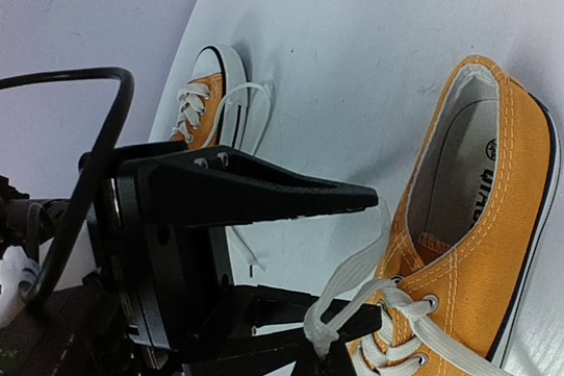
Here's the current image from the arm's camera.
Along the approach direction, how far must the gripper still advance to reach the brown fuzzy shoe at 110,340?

brown fuzzy shoe not found

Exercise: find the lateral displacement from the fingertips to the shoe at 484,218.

right by 62 mm

